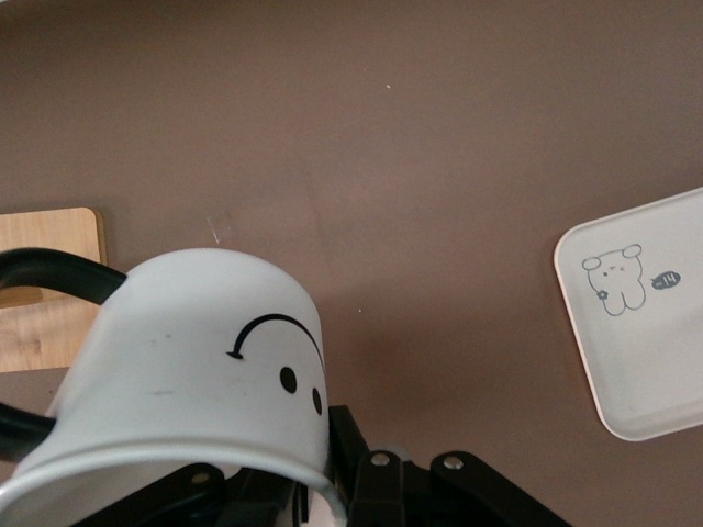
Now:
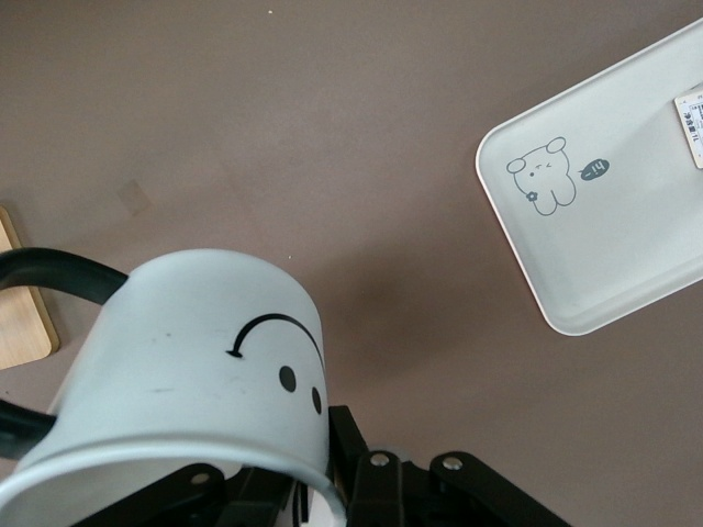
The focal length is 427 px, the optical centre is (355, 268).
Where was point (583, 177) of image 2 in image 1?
[654, 285]
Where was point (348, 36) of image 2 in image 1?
[455, 119]
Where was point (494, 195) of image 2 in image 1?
[567, 288]
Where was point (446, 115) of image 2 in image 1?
[533, 205]
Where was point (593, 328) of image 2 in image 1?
[647, 437]
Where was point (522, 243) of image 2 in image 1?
[587, 337]
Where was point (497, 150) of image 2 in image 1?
[576, 246]
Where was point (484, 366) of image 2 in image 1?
[531, 454]
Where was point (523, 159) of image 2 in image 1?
[599, 259]
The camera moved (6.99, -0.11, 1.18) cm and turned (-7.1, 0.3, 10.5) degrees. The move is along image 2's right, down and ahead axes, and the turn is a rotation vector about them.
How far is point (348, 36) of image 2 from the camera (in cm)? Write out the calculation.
In image 1: (455, 119)
Lens distortion: small
Corrected for the turn = (455, 119) rotated by (7.1, -0.3, -10.5) degrees = (423, 40)
Disparity in x = 423 − 348 = 75 px
Pixels from centre = 423 − 355 = 68 px
Depth = (focal length × move right − pixels from centre × move ahead) ÷ disparity = (427 × 6.99 − 68 × 1.18) ÷ 75 = (2984.73 − 80.24) ÷ 75 = 2904.49 ÷ 75 = 38.7 cm
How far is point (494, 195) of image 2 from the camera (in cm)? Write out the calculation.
In image 1: (567, 288)
Lens distortion: small
Corrected for the turn = (567, 288) rotated by (7.1, -0.3, -10.5) degrees = (561, 196)
Disparity in x = 561 − 494 = 67 px
Pixels from centre = 561 − 355 = 206 px
Depth = (focal length × move right − pixels from centre × move ahead) ÷ disparity = (427 × 6.99 − 206 × 1.18) ÷ 67 = (2984.73 − 243.08) ÷ 67 = 2741.65 ÷ 67 = 40.9 cm
